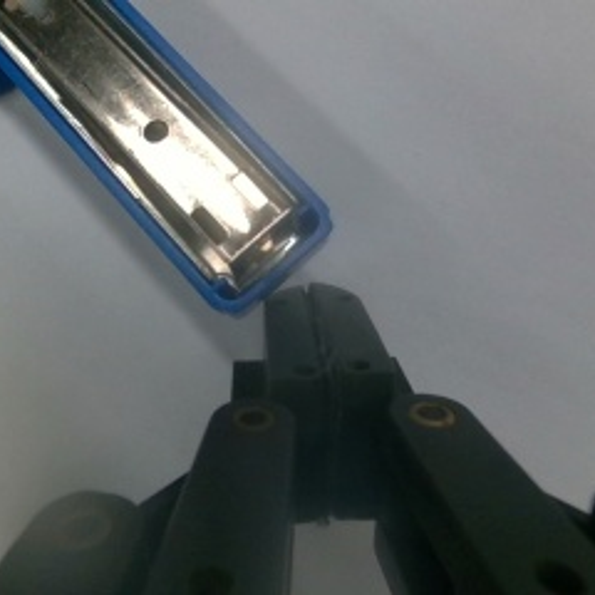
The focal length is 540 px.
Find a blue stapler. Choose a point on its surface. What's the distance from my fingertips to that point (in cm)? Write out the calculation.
Where the fingertips would meet: at (302, 328), depth ≈ 11.2 cm
Blue stapler: at (229, 211), depth ≈ 8.5 cm
Ahead = object depth − fingertip depth = 8.5 − 11.2 = -2.7 cm
Right of the fingertips ≈ -1.4 cm
Down from the fingertips ≈ -2.0 cm
Straight-line distance = √(ahead² + right² + down²) = √((-2.7)² + (-1.4)² + (-2.0)²) = 3.6 cm
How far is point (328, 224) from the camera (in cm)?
8.7
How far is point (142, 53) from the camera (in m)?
0.093
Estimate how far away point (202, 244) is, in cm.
8.5
